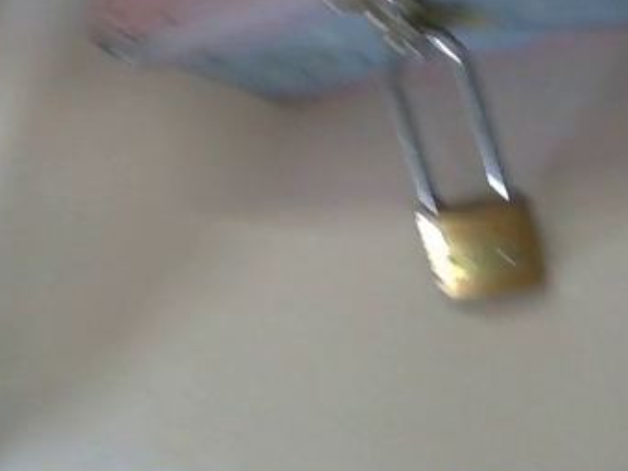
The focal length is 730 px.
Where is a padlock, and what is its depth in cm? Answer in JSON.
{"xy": [483, 246], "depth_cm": 19.2}
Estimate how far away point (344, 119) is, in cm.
24.2
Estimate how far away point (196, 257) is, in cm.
28.0
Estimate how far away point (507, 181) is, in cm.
20.7
